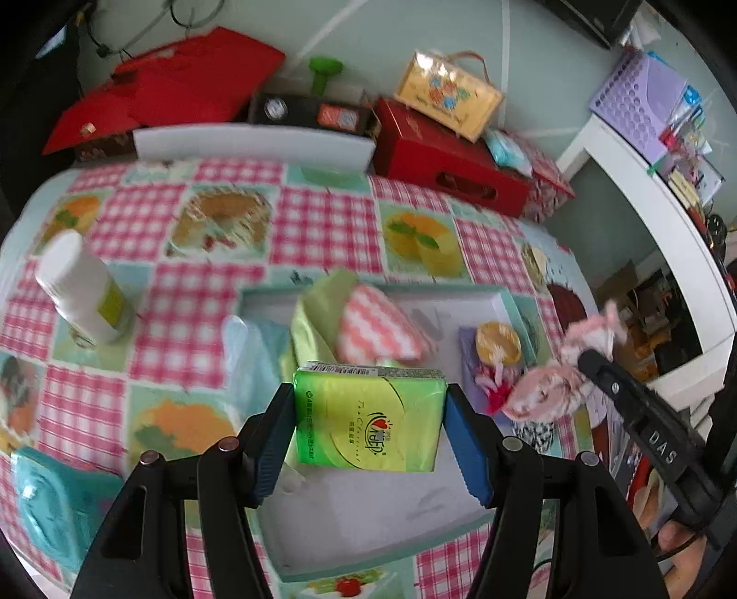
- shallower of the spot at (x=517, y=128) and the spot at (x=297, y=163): spot at (x=297, y=163)
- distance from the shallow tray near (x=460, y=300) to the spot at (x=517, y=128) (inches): 26
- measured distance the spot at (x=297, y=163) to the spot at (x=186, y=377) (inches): 12
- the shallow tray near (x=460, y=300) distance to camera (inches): 12
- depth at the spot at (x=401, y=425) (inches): 4
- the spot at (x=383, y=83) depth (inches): 19
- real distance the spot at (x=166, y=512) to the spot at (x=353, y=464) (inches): 3
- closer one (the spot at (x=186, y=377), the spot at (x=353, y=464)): spot at (x=353, y=464)
